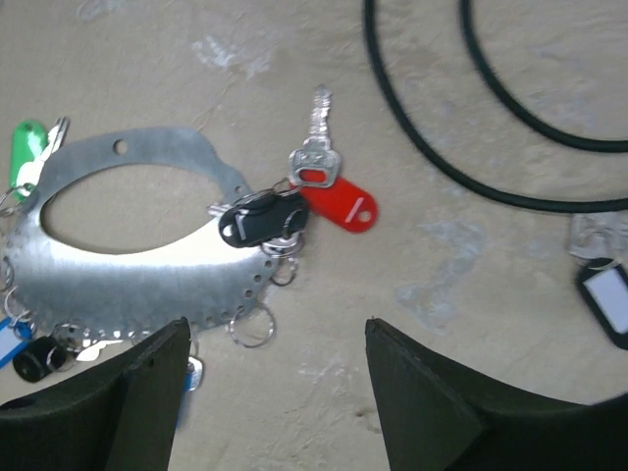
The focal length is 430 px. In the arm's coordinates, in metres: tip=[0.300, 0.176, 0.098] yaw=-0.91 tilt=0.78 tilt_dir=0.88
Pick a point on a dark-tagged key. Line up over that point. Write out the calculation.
Dark-tagged key: at (614, 301)
Going straight down, the gripper lands at: (312, 281)
Gap right in the image ≈ 0.143 m
Gap up in the image ≈ -0.005 m
Image right, in the arm's axes = (cos(yaw), sin(yaw)) = (cos(-0.91), sin(-0.91)) = (0.614, -0.790)
Image up, in the arm's axes = (-sin(yaw), cos(yaw)) = (0.790, 0.614)
Move = gap right · image right + gap up · image up = 0.143 · (0.614, -0.790) + (-0.005) · (0.790, 0.614) = (0.084, -0.116) m
New position = tip + move = (0.300, 0.176) + (0.084, -0.116) = (0.384, 0.060) m
Length of the move = √(0.084² + (-0.116)²) = 0.143 m
Lined up before moving (within 0.02 m)? 0.143 ≥ 0.02, so no
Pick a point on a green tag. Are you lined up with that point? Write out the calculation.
Green tag: at (28, 132)
Going straight down, the gripper lands at: (312, 281)
Gap right in the image ≈ -0.170 m
Gap up in the image ≈ 0.086 m
Image right, in the arm's axes = (cos(yaw), sin(yaw)) = (cos(-0.91), sin(-0.91)) = (0.614, -0.790)
Image up, in the arm's axes = (-sin(yaw), cos(yaw)) = (0.790, 0.614)
Move = gap right · image right + gap up · image up = -0.170 · (0.614, -0.790) + 0.086 · (0.790, 0.614) = (-0.036, 0.187) m
New position = tip + move = (0.300, 0.176) + (-0.036, 0.187) = (0.264, 0.363) m
Length of the move = √((-0.036)² + 0.187²) = 0.190 m
Lined up (within 0.02 m)? 0.190 ≥ 0.02, so no
